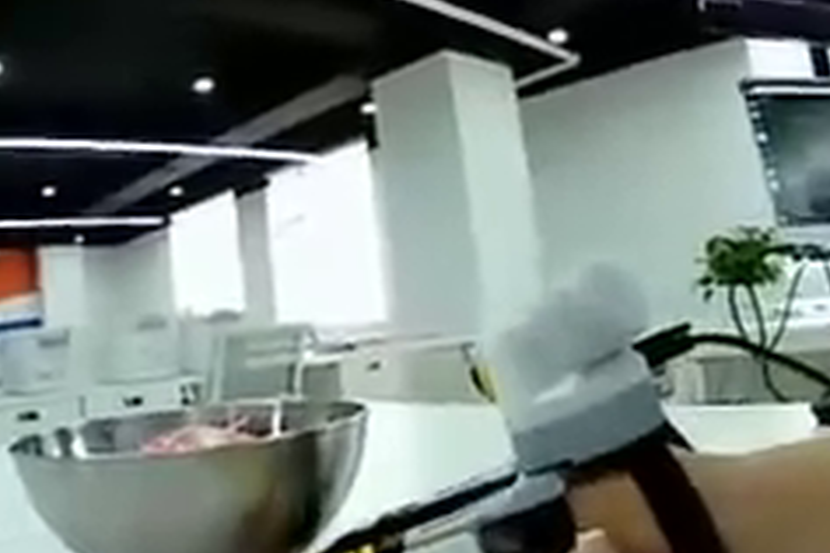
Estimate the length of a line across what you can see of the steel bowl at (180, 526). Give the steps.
True size ≈ 15.3 cm
Opposite edges: (44, 518), (351, 483)
Size in pixels = √((351 − 44)² + (518 − 483)²) = 309 px
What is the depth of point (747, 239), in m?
2.541
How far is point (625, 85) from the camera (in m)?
4.892
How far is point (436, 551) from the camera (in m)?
0.281
